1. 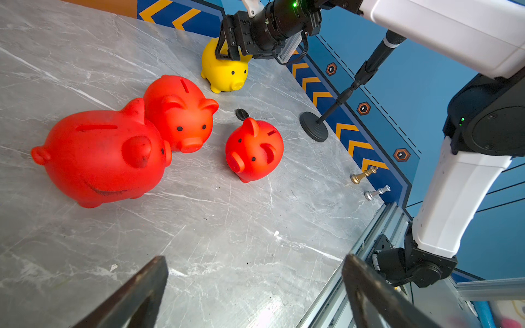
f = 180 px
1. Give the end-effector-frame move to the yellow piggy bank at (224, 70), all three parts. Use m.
left: 0.072 m, up: 0.072 m, forward: 0.387 m
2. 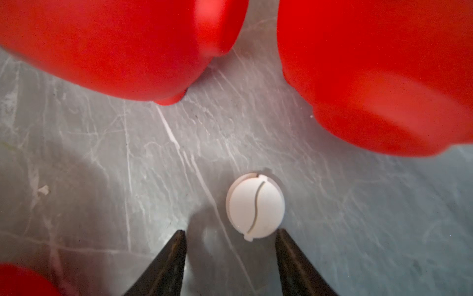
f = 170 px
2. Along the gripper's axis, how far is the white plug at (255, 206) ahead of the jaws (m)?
0.011 m
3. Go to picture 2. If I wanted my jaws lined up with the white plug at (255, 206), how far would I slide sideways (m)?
right: 0.014 m
